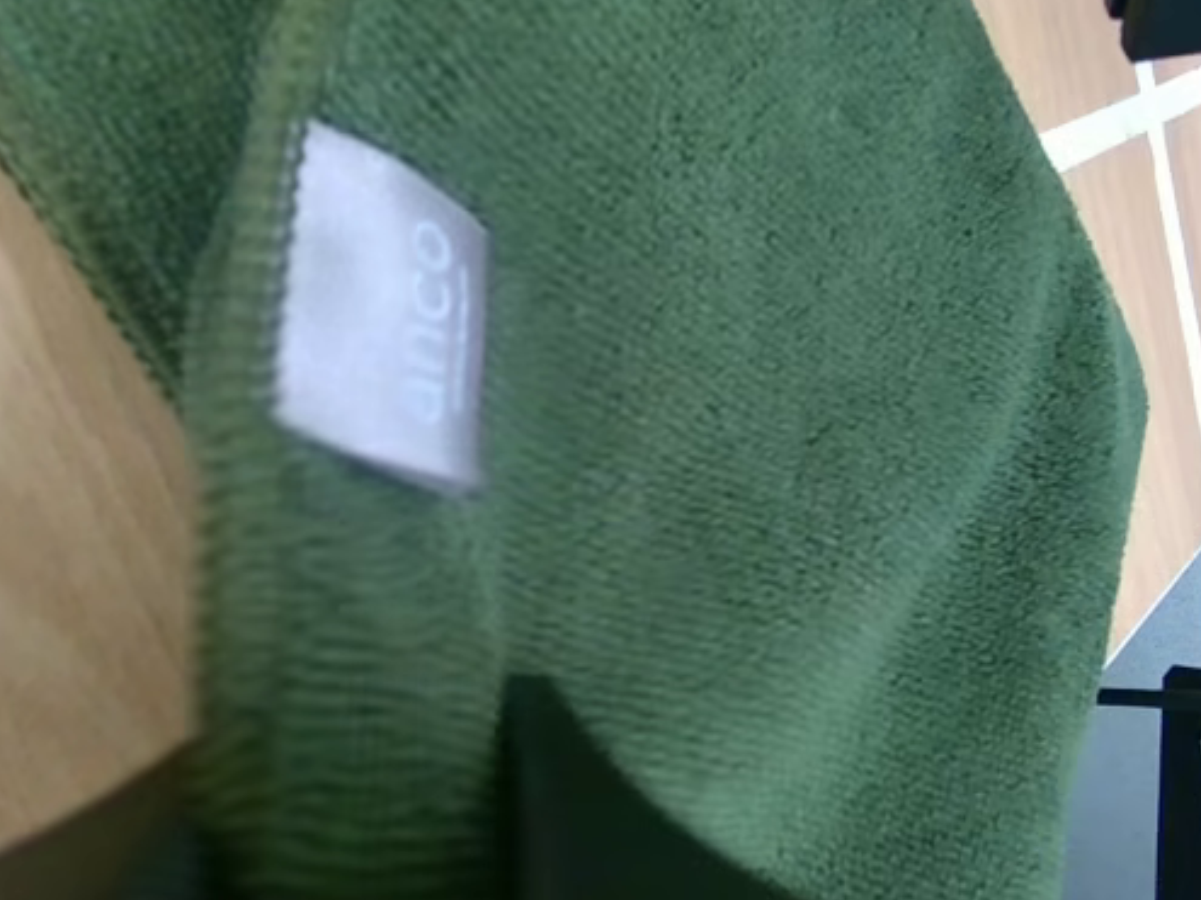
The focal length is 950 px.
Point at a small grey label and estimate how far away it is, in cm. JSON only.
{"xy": [379, 306], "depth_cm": 9.8}
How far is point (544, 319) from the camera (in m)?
0.121
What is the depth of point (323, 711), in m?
0.090
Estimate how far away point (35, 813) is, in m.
0.111
